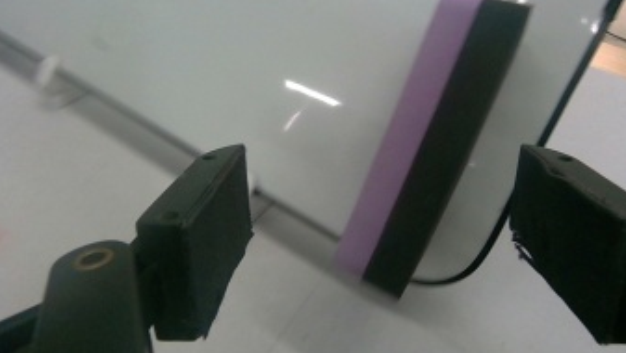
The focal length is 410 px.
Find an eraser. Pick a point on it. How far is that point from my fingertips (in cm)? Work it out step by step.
Where the fingertips would meet: pixel (376, 171), depth ≈ 11.2 cm
Eraser: pixel (435, 136), depth ≈ 13.7 cm
Ahead = object depth − fingertip depth = 13.7 − 11.2 = 2.5 cm
Right of the fingertips ≈ 2.2 cm
Down from the fingertips ≈ -1.0 cm
Straight-line distance = √(ahead² + right² + down²) = √(2.5² + 2.2² + (-1.0)²) = 3.5 cm
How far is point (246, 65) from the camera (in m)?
0.21
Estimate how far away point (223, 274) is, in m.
0.08
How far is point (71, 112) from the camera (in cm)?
27.8
